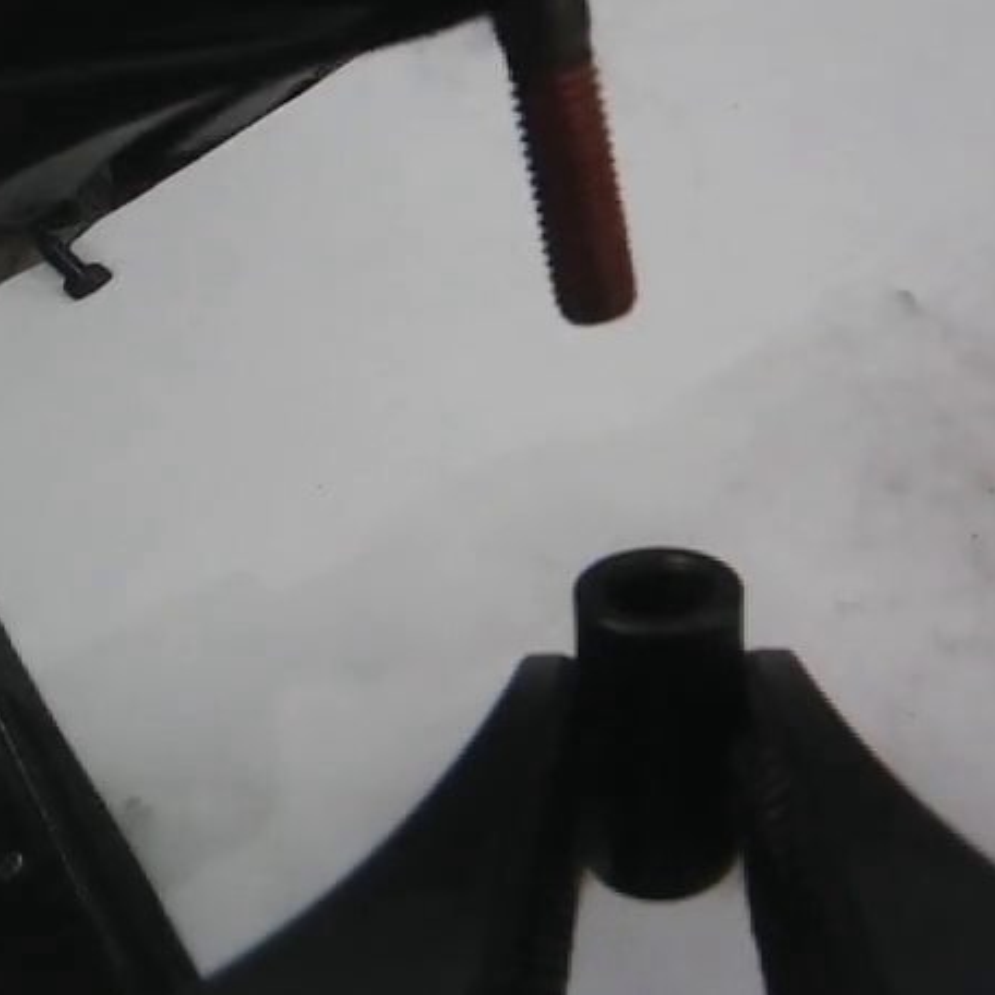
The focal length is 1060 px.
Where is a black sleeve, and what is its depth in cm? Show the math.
Position in the image: (662, 712)
Edge pixels: (660, 548), (660, 900)
Apparent size = 900 - 548 = 352 px
Real size ~ 3.7 cm
Depth = focal length * real size / apparent size = 1060 * 3.7 / 352 = 11.1 cm
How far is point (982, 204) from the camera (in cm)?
41.6
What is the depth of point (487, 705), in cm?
32.5
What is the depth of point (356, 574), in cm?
37.4
